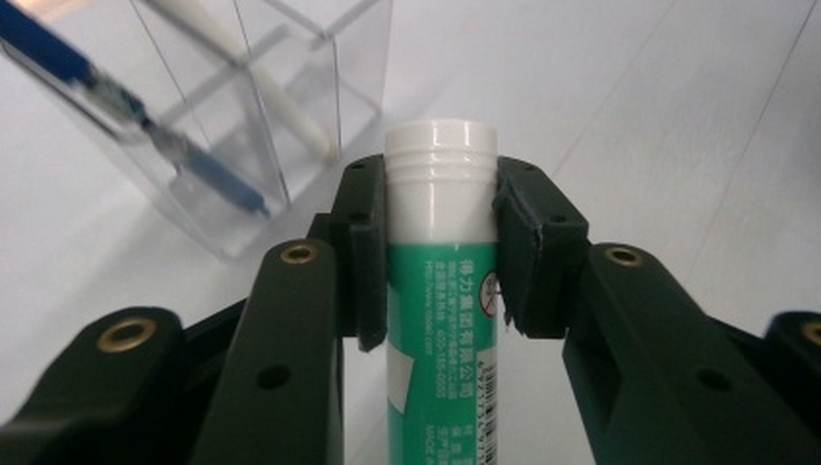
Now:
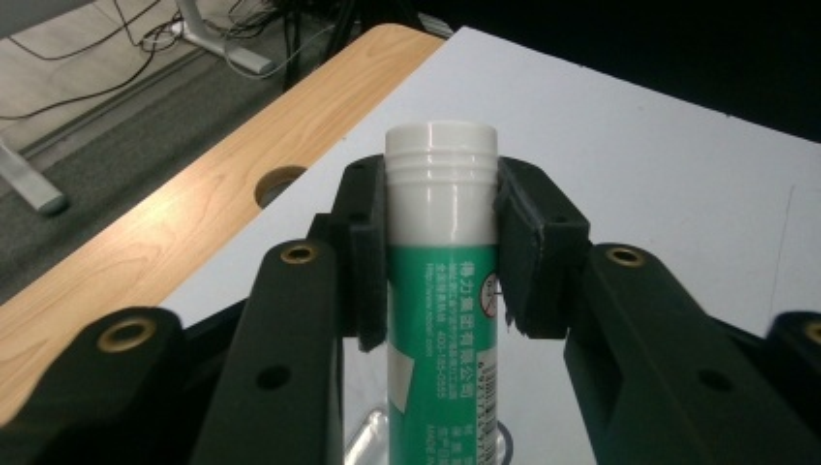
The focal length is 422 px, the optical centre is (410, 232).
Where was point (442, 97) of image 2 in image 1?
out of view
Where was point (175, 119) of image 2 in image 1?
out of view
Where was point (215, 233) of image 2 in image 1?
out of view
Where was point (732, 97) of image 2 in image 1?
out of view
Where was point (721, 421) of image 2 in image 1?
on the gripper
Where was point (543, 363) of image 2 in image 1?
[450, 59]
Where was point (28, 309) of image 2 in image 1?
out of view
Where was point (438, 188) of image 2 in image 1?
moved
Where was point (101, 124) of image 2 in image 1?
out of view
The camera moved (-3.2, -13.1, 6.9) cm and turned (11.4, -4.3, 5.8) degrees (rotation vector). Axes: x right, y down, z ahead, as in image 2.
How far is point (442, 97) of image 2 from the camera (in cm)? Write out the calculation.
Match in image 1: out of view, so can't triangulate
Depth ≈ 35.4 cm
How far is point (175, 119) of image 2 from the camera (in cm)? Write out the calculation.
Match in image 1: out of view, so can't triangulate
Depth ≈ 131.9 cm
